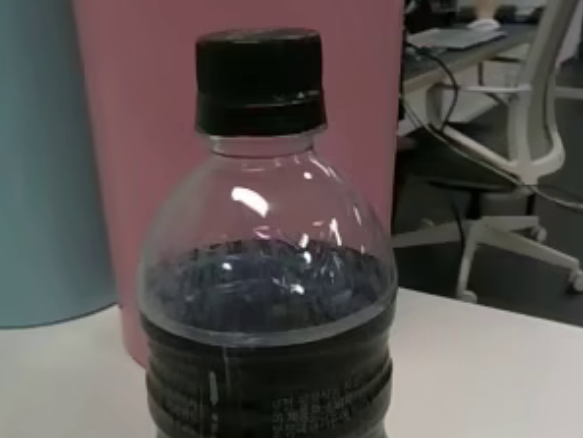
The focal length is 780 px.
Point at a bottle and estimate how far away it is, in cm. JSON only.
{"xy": [265, 311], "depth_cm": 17.6}
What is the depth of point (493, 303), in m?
2.302
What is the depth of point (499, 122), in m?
2.441
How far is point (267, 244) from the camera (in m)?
0.177
